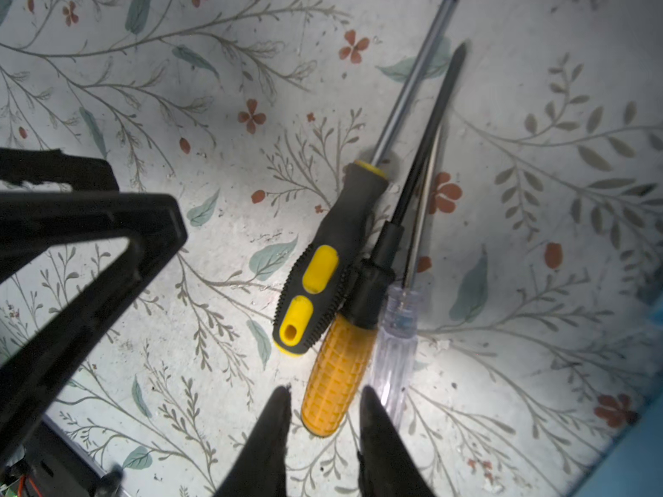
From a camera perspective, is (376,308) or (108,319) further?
(376,308)

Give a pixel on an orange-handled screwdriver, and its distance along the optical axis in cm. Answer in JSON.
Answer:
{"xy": [339, 375], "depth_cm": 12.4}

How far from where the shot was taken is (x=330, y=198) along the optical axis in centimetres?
13.4

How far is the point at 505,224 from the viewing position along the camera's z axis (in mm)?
116

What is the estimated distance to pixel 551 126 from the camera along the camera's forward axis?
0.350 feet

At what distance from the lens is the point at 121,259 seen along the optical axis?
2.97 inches

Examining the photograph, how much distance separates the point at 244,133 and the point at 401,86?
76mm

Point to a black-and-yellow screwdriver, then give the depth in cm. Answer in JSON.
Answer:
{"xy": [329, 260], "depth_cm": 11.7}

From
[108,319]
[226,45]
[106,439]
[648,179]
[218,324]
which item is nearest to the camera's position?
[108,319]

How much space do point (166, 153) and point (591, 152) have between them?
192mm

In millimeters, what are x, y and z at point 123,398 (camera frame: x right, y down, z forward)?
(-142, 95, 194)

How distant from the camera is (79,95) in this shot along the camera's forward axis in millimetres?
163

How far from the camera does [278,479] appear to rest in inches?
2.99

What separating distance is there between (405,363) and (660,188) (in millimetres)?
108

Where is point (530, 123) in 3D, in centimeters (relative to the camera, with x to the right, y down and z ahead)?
(7.4, -4.4, 10.8)

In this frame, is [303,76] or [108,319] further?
[303,76]

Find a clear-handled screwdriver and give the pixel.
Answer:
(395, 358)

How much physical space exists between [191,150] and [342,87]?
0.279ft

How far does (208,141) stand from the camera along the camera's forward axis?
0.477 feet

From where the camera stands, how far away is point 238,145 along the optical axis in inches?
5.57
